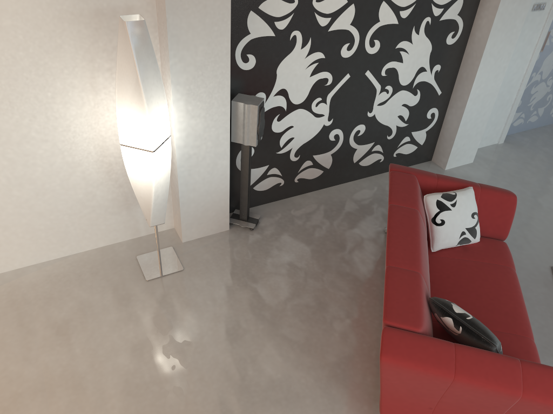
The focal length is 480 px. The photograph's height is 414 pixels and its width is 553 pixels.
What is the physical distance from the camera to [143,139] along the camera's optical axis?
2.80 metres

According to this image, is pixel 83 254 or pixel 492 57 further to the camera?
pixel 492 57

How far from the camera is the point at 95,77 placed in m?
2.94

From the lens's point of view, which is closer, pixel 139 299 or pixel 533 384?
pixel 533 384

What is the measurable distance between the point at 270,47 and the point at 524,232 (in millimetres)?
2699

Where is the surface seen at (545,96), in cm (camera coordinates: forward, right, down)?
(554, 312, -128)

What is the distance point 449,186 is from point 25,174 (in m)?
2.87

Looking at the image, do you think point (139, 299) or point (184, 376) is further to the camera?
point (139, 299)

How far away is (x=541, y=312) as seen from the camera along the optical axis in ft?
11.3

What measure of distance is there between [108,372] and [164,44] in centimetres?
200

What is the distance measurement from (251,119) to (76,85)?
1.14m

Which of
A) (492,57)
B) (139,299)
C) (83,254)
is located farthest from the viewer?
(492,57)

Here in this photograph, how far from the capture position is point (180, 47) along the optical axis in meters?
2.88

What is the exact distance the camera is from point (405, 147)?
4.73 meters

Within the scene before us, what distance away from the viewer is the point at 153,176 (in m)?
2.95

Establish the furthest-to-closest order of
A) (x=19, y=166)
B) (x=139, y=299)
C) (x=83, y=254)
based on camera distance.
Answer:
(x=83, y=254) > (x=139, y=299) > (x=19, y=166)

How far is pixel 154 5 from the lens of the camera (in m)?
2.87

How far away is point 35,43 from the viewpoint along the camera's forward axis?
2.68 meters

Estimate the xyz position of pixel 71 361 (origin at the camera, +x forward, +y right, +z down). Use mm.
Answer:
(2872, -1232, 928)

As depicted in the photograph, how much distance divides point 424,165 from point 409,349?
3069 millimetres

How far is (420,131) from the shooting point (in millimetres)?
4700

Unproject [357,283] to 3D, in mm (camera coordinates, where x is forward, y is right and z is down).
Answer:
(3544, 601, 569)

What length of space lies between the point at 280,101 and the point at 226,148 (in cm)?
60
